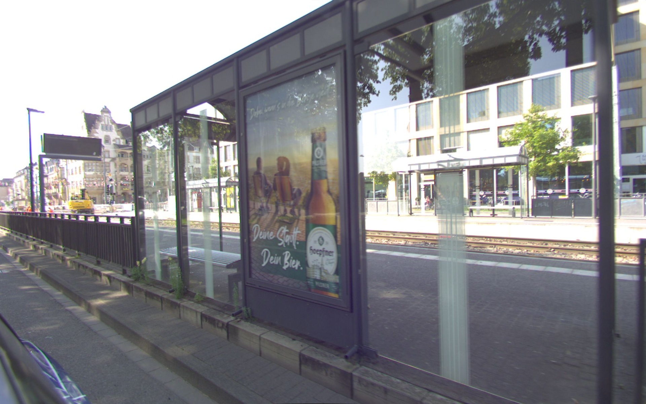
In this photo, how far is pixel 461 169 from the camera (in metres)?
1.96

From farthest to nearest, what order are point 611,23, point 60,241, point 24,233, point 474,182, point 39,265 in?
point 24,233
point 60,241
point 39,265
point 474,182
point 611,23

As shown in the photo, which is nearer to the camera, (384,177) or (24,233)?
(384,177)

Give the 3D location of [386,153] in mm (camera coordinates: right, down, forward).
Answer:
(436, -292, 2137)

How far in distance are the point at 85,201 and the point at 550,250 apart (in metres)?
53.4

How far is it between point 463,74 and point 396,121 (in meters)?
0.50

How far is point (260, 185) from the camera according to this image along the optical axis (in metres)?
3.08

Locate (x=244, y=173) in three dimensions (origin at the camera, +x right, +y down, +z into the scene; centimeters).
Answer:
(-71, -25, 322)

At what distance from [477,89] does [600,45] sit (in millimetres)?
522

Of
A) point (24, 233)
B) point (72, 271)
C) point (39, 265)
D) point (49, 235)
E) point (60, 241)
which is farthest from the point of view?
point (24, 233)

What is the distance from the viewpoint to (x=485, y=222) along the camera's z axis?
5.77ft

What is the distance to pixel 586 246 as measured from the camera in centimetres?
903

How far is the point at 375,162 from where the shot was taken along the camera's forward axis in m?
2.15

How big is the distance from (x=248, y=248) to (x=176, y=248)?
76.0 inches

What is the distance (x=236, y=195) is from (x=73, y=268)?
237 inches

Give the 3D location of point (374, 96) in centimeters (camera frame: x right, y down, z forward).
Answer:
(37, -67, 221)

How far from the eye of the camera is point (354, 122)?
2349mm

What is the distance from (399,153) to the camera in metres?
2.20

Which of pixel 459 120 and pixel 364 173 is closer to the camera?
pixel 459 120

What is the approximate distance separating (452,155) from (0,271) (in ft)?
34.6

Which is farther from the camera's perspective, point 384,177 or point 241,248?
point 241,248

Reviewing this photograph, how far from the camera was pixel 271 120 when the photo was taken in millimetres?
2948

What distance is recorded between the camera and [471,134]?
1817 millimetres
